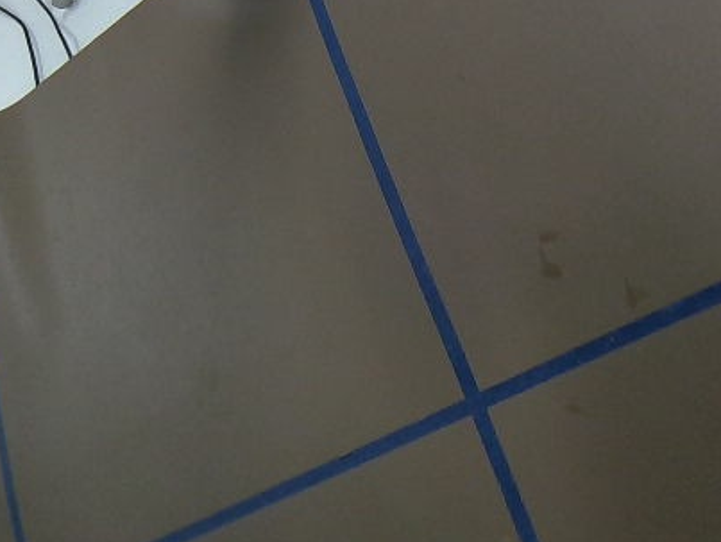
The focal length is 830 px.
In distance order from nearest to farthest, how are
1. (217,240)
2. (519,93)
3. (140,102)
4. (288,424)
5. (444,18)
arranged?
(519,93)
(444,18)
(288,424)
(217,240)
(140,102)

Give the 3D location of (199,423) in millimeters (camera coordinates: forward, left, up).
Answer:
(610, 114, -108)

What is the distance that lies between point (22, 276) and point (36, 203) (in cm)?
6.4

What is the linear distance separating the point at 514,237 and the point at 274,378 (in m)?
0.20

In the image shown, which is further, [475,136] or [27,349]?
[27,349]

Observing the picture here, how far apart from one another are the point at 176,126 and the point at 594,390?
0.38m

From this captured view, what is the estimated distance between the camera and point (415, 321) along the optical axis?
20.52 inches

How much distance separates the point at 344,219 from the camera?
1.824 feet

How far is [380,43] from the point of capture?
553 mm

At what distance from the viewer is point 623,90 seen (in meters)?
0.46

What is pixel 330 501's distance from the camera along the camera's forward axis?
548 millimetres

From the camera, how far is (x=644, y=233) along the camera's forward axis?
1.470ft

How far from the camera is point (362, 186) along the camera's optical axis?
0.55m

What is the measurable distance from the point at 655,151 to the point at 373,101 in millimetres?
195

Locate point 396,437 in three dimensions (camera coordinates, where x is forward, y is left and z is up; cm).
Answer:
(52.2, -2.3, -10.4)

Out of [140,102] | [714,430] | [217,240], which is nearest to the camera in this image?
[714,430]

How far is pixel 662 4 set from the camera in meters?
0.45

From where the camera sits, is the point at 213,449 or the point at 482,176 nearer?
the point at 482,176

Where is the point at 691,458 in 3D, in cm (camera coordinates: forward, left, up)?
(42.6, -17.4, -9.9)

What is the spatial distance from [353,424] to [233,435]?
100mm

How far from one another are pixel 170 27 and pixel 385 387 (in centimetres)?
34.1

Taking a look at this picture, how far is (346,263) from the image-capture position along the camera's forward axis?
553 mm
